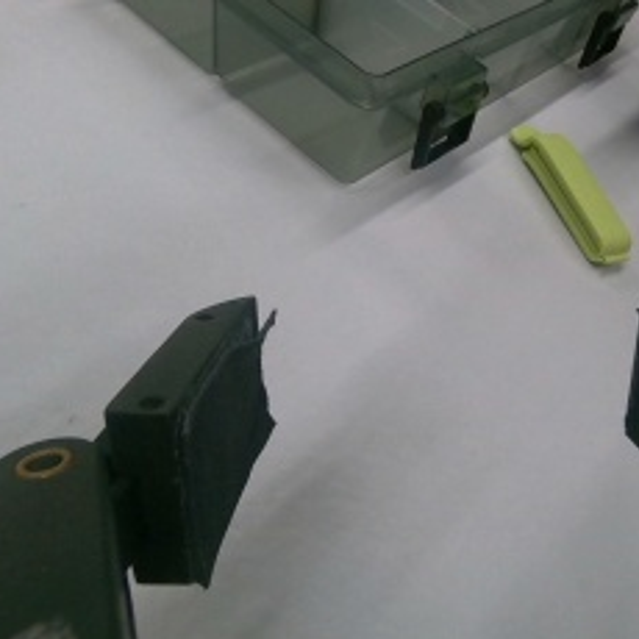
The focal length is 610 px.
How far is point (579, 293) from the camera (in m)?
0.194
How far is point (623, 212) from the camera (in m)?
0.222
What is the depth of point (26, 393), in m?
0.136
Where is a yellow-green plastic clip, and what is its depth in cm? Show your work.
Location: (557, 162)
Opposite edges: (554, 203), (594, 178)
Size in pixels = √((594 − 554)² + (203 − 178)²) = 47 px
Real size ≈ 1.6 cm
Depth = focal length × real size / size in pixels = 610 × 1.6 / 47 = 20.8 cm
